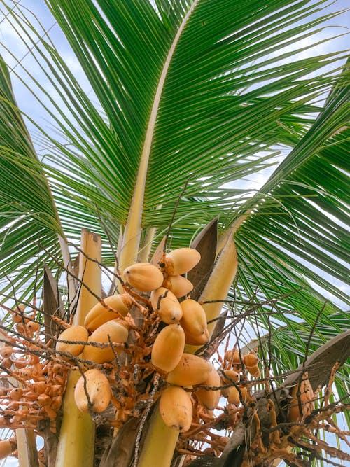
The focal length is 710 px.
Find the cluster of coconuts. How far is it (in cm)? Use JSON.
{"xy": [164, 346], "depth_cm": 294.5}
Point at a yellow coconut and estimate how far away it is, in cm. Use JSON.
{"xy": [168, 348], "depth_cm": 294.5}
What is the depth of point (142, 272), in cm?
300.7
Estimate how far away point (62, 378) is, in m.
3.58
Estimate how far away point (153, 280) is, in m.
3.02
